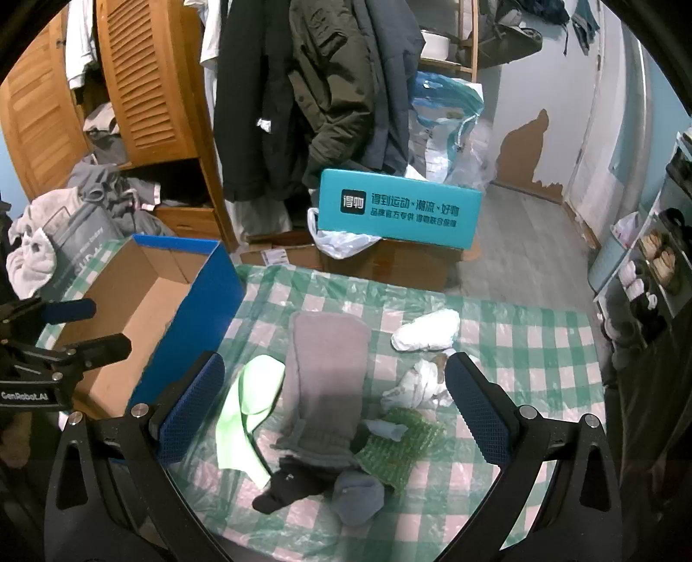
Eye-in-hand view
**Question:** Which one is closer up, point (380,263) or the black sock? Answer "N/A" if you can't see it.
**Answer:** black sock

**Question:** Can you tell if point (459,292) is closer to the camera than the teal box? Answer "N/A" if you can't see it.
**Answer:** No.

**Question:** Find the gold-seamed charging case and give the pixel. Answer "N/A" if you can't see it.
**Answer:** N/A

